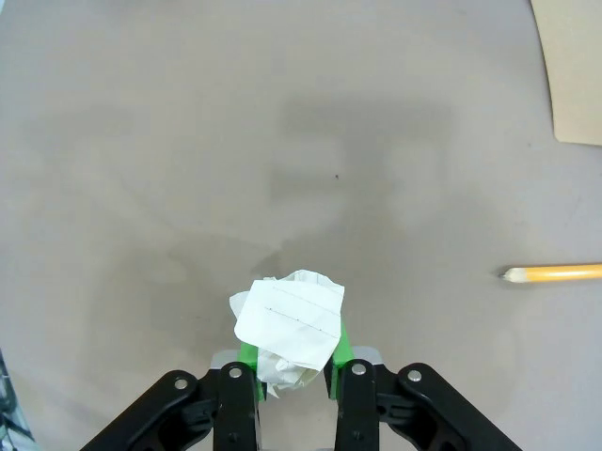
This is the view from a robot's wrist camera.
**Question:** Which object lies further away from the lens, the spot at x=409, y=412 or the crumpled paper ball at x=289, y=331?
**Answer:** That's the crumpled paper ball at x=289, y=331.

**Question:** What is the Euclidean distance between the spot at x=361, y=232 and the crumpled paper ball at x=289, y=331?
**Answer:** Looks like 2.5 inches.

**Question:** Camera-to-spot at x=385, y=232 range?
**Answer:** Maybe 6.0 inches.

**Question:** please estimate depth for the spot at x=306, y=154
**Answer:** It's about 6.0 inches away.

